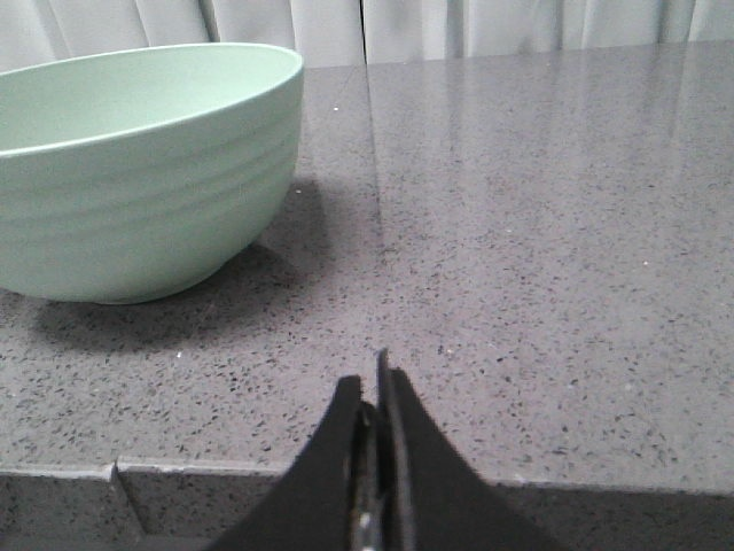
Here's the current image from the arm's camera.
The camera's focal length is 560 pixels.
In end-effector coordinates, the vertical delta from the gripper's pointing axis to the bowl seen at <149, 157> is 3.5 cm up.
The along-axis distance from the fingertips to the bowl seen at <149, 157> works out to 10.4 cm.
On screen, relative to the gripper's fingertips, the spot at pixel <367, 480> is lower.
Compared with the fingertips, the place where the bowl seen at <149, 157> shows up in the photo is higher.
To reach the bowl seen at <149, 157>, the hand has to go left.
